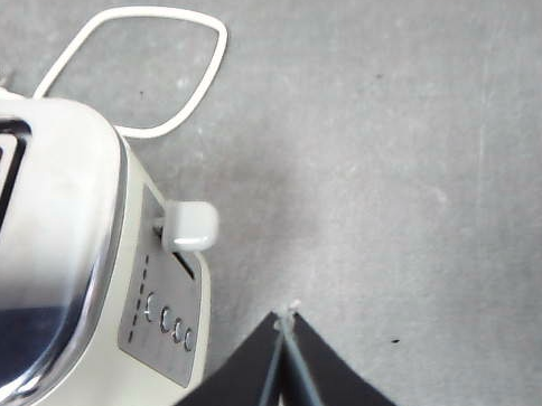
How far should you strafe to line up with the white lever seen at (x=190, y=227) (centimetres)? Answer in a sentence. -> The lateral move that lines the hand up with the white lever seen at (x=190, y=227) is 5.2 centimeters to the left.
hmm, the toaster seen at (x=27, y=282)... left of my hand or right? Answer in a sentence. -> The toaster seen at (x=27, y=282) lies to the gripper's left.
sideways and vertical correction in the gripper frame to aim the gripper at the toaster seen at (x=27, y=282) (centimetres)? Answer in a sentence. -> Aligning the claw with the toaster seen at (x=27, y=282) in the tool frame takes 10.5 centimeters to the left and 2.2 centimeters down.
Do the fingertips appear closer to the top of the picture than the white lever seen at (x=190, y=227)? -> No.
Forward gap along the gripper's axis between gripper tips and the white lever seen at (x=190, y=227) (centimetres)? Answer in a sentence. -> The forward offset of the white lever seen at (x=190, y=227) from the gripper's fingertips along the tool axis is 12.8 centimeters.
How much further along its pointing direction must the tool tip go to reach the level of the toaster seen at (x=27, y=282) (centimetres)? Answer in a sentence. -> The along-axis distance from the fingertips to the toaster seen at (x=27, y=282) works out to 6.5 centimeters.
